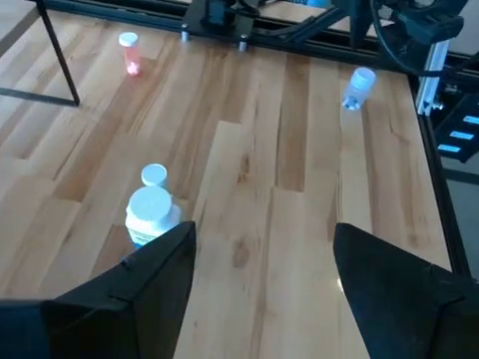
(1) How do I reposition the tool tip sideways and up or down so it's aimed at the smaller bottle at (x=362, y=79)? Use centimetres. Use a full sentence.
Solution: To aim the arm at the smaller bottle at (x=362, y=79), jog it 16.9 centimeters right and 3.6 centimeters up.
(2) Is the white bottle at (x=154, y=214) leftward or rightward of the gripper? Use a full sentence.
Solution: Horizontally, the white bottle at (x=154, y=214) is offset from the gripper to the left.
(3) What is the depth gap between the gripper fingertips and the white bottle at (x=154, y=214), along the approach direction only? Use centimetres. Use a full sentence.
Solution: Along the tool axis, the white bottle at (x=154, y=214) sits beyond the tool tip by 16.8 centimeters.
(4) How far does the TCP still need to travel forward to reach the level of the smaller bottle at (x=362, y=79)? Use centimetres. Use a full sentence.
Solution: Measured along the approach axis, the fingertips are short of the smaller bottle at (x=362, y=79) by 41.0 centimeters.
